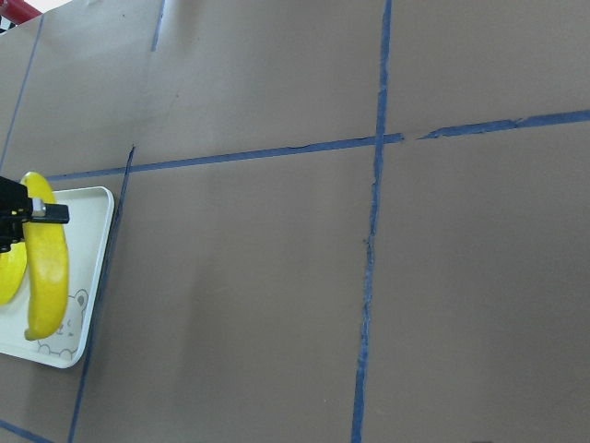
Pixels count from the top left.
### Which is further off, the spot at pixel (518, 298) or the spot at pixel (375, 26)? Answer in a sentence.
Of the spot at pixel (518, 298) and the spot at pixel (375, 26), the one farther from the camera is the spot at pixel (375, 26).

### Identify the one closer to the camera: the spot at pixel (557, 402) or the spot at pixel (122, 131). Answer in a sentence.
The spot at pixel (557, 402) and the spot at pixel (122, 131) differ in depth, and the closer of them is the spot at pixel (557, 402).

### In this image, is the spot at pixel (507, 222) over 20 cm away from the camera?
Yes.

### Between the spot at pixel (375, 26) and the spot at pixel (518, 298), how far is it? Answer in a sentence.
The direct distance between the spot at pixel (518, 298) and the spot at pixel (375, 26) works out to 33.2 cm.

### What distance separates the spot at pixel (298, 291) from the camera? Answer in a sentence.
Along the camera's viewing axis, the spot at pixel (298, 291) is 45.3 cm out.

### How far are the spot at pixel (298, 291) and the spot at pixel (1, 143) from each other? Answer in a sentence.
Measured in 3D, the distance from the spot at pixel (298, 291) to the spot at pixel (1, 143) is 78.9 cm.

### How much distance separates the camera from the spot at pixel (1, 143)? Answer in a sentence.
Seen from the camera, the spot at pixel (1, 143) lies at a depth of 88.6 cm.

